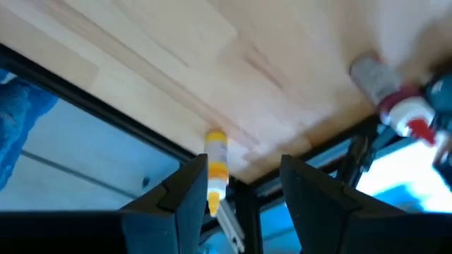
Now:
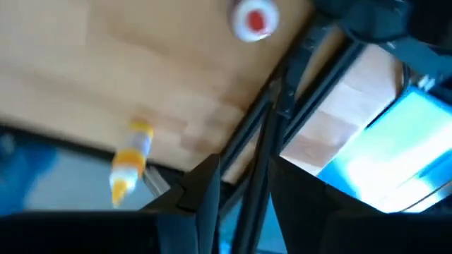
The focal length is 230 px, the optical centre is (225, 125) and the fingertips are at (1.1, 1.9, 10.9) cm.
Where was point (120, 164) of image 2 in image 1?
[215, 175]
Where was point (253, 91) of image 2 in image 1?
[330, 134]
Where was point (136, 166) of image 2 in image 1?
[225, 179]
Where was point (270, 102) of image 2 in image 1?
[352, 155]
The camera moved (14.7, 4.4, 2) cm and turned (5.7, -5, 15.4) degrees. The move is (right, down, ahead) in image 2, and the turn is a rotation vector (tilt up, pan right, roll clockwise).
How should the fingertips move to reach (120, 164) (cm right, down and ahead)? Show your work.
In image 1: (215, 175)
Lens distortion: small
Corrected for the turn = (215, 175) rotated by (-5.7, 5, -15.4) degrees = (252, 198)
Disparity in x = 252 − 120 = 132 px
Pixels from centre = 252 − 225 = 27 px
Depth = (focal length × move right − pixels from centre × move ahead) / disparity = (230 × 14.7 − 27 × 2) / 132 = (3381 − 54) / 132 = 3327 / 132 = 25.2 cm
Right of the camera = (x − centre x) × depth / focal length = (120 − 225) × 25.2 / 230 = -11.5 cm
Down from the camera = (y − centre y) × depth / focal length = (164 − 125) × 25.2 / 230 = 4.3 cm
Offset = (right, down, depth) − fingertips = (-11.5, 4.3, 25.2) − (1.1, 1.9, 10.9) = (-12.6, 2.4, 14.3) cm
Between the fingers? no
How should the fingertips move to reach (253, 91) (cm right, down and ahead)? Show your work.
In image 1: (330, 134)
Lens distortion: small
Corrected for the turn = (330, 134) rotated by (-5.7, 5, -15.4) degrees = (357, 125)
Disparity in x = 357 − 253 = 104 px
Pixels from centre = 357 − 225 = 132 px
Depth = (focal length × move right − pixels from centre × move ahead) / disparity = (230 × 14.7 − 132 × 2) / 104 = (3381 − 264) / 104 = 3117 / 104 = 30.0 cm
Right of the camera = (x − centre x) × depth / focal length = (253 − 225) × 30.0 / 230 = 3.7 cm
Down from the camera = (y − centre y) × depth / focal length = (91 − 125) × 30.0 / 230 = -4.4 cm
Offset = (right, down, depth) − fingertips = (3.7, -4.4, 30.0) − (1.1, 1.9, 10.9) = (2.6, -6.3, 19.1) cm
Between the fingers? no
